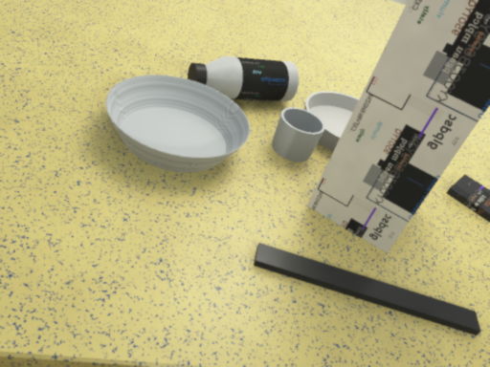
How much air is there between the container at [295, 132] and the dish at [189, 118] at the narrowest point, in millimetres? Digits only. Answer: 38
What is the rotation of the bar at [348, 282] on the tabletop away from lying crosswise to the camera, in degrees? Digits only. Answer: 9
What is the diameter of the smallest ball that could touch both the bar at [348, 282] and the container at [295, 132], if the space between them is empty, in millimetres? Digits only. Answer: 146
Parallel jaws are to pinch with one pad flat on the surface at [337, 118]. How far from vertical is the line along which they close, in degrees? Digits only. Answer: 0
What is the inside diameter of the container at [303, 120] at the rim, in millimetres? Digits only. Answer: 46
